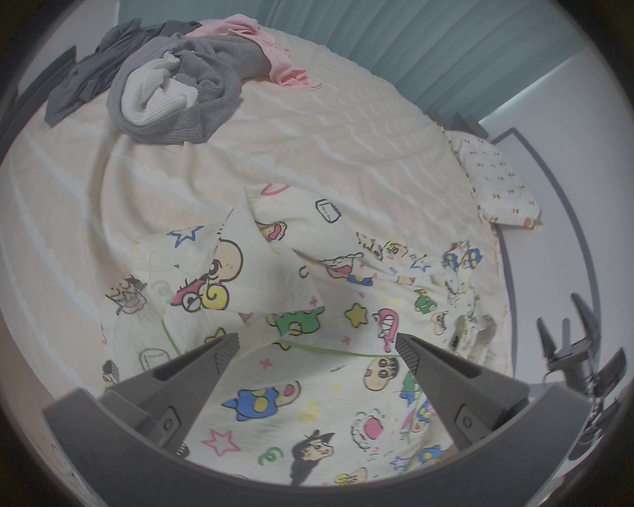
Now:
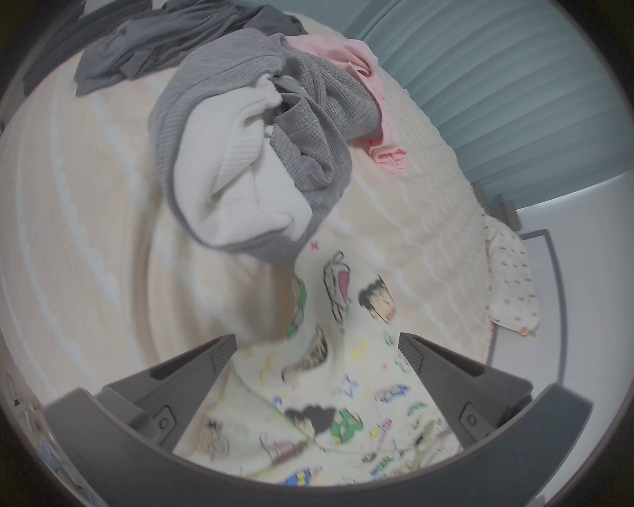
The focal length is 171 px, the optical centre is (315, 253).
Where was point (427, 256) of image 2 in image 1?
[359, 137]
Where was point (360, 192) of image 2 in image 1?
[264, 100]
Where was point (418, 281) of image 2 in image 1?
[354, 152]
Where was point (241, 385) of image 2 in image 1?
[162, 228]
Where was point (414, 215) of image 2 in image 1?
[333, 111]
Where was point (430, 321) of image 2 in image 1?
[389, 189]
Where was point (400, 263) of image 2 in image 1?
[321, 136]
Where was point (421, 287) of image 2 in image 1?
[361, 157]
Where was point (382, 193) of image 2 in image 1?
[290, 99]
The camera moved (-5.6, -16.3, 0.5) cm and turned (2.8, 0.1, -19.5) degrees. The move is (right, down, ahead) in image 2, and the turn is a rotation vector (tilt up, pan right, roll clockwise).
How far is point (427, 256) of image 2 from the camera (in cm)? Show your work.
In image 1: (359, 137)
Lens distortion: too large to triangulate
Depth by eye ≈ 27.1 cm
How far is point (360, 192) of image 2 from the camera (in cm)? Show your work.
In image 1: (264, 100)
Lens distortion: too large to triangulate
Depth by eye ≈ 21.4 cm
